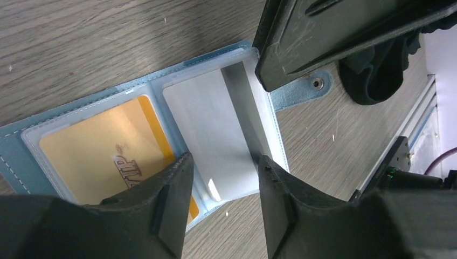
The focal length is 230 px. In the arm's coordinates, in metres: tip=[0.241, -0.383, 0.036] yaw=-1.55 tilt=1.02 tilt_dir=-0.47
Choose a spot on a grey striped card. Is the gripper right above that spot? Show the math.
Grey striped card: at (210, 129)
Where the gripper would land: (219, 157)
Error right in the picture ≈ -0.008 m
Error up in the picture ≈ 0.019 m
Picture right, in the arm's axes = (cos(yaw), sin(yaw)) = (cos(-1.55), sin(-1.55)) = (0.021, -1.000)
Picture up, in the arm's axes = (-sin(yaw), cos(yaw)) = (1.000, 0.021)
Move = error right × picture right + error up × picture up = -0.008 × (0.021, -1.000) + 0.019 × (1.000, 0.021) = (0.019, 0.008) m
Target = tip + move = (0.241, -0.383) + (0.019, 0.008) = (0.260, -0.375) m
Distance to move = √(0.019² + 0.008²) = 0.021 m
Lined up (within 0.02 m)? 0.021 ≥ 0.02, so no
